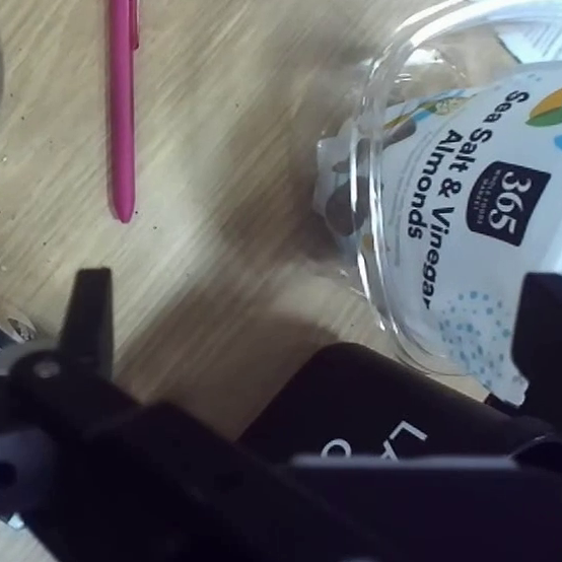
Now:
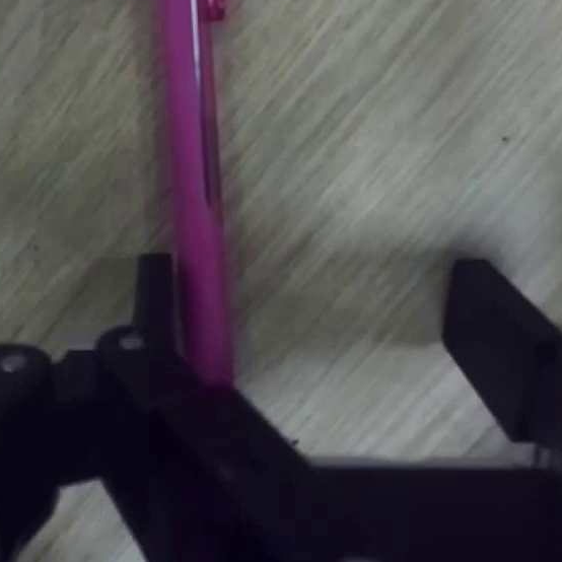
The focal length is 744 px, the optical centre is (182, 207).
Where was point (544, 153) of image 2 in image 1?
[251, 111]
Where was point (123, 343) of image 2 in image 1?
on the gripper
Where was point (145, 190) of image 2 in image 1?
[99, 118]
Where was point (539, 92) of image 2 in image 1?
[250, 87]
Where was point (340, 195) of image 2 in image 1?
[176, 124]
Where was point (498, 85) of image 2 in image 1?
[236, 83]
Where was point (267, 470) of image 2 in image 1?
on the gripper
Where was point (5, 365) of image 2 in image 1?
on the gripper
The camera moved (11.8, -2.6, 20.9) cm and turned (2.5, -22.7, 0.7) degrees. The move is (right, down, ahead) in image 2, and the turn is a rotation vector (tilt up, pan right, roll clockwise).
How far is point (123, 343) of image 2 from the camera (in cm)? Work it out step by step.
Same point in image 1: it moves with the camera, so can't triangulate
Estimated depth ≈ 12.1 cm
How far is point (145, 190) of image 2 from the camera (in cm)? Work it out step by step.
Same point in image 1: (99, 118)
Lens distortion: small
Corrected for the turn = (99, 118) rotated by (-2.5, 22.7, -0.7) degrees = (399, 148)
Parallax in x = 399 − 145 = 254 px
Pixels from centre = 399 − 182 = 217 px
Depth = (focal length × move right − pixels from centre × move ahead) / parallax = (744 × 11.8 − 217 × 20.9) / 254 = (8779.2 − 4535.3) / 254 = 4243.9 / 254 = 16.7 cm
